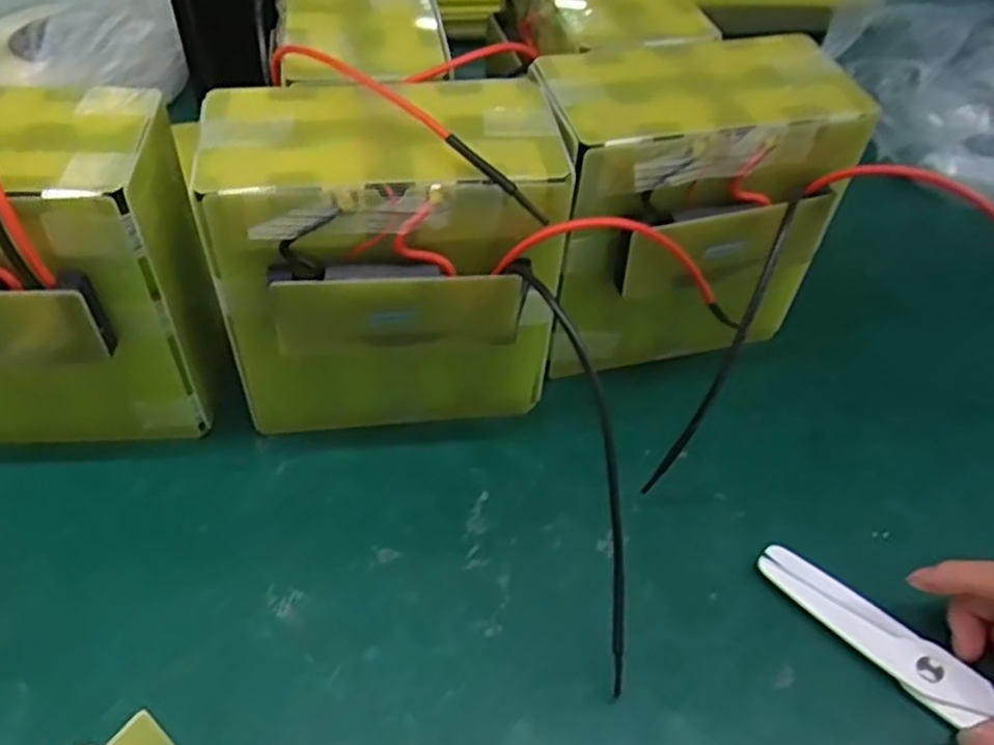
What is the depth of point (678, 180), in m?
0.347
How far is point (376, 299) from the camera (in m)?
0.310
